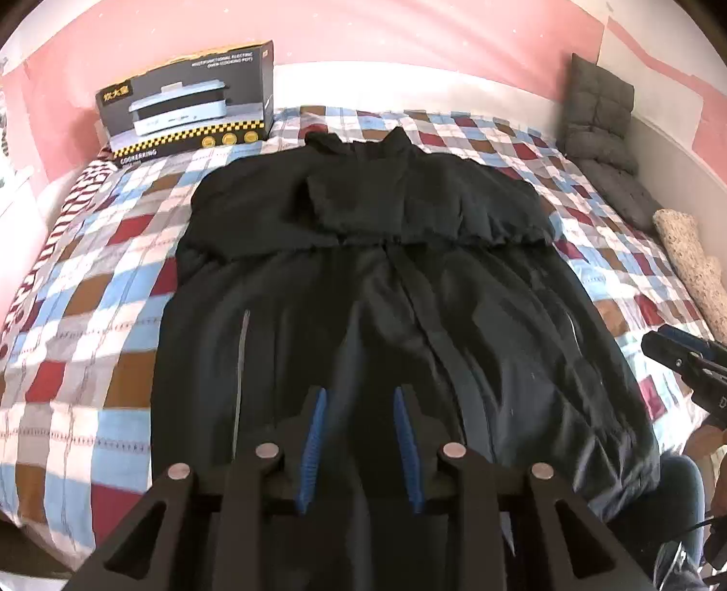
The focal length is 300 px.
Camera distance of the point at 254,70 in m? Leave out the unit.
0.452
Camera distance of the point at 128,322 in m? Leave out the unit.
0.262
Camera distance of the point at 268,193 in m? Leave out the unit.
0.344
